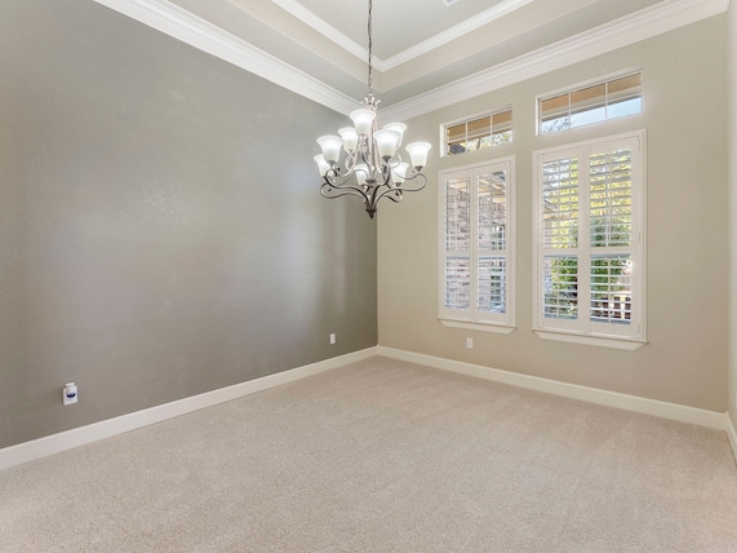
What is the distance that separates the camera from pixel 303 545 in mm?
1621

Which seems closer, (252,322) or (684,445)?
(684,445)

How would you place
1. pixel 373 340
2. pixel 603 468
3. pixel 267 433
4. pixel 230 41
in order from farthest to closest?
pixel 373 340 → pixel 230 41 → pixel 267 433 → pixel 603 468

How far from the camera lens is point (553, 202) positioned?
3448 millimetres

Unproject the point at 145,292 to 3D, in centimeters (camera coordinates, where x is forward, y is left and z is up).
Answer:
(287, 182, -13)

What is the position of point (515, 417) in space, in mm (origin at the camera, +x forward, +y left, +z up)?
(2968, -1251, -1200)

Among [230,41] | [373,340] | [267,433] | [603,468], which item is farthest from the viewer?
[373,340]

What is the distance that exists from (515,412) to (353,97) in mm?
4008

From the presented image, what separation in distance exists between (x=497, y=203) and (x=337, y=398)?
267 centimetres

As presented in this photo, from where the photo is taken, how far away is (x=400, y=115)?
15.4 ft

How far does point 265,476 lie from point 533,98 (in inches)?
161

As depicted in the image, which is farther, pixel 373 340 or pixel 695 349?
pixel 373 340

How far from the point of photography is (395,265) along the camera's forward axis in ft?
15.8

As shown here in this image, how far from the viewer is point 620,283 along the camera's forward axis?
3.08m

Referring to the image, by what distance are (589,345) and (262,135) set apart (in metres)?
3.83

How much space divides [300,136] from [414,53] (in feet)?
5.18

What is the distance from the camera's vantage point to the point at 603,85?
3249 millimetres

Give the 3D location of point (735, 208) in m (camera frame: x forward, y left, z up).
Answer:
(2.43, -2.56, 0.47)

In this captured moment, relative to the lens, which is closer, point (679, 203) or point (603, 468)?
point (603, 468)

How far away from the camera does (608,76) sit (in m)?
3.18

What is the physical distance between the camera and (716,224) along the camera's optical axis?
2.70m

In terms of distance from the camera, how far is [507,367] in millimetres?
3824

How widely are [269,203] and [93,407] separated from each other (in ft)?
7.53
